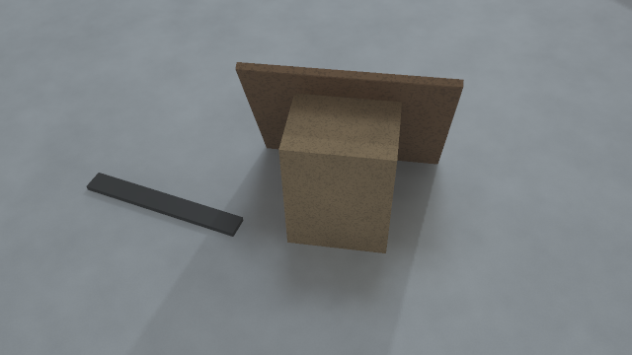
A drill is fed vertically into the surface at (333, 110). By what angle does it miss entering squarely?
0°.
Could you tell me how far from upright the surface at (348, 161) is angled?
2°.
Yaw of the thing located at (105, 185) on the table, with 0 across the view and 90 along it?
22°.
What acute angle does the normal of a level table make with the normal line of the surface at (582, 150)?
0°.
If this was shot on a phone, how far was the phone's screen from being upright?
47°.
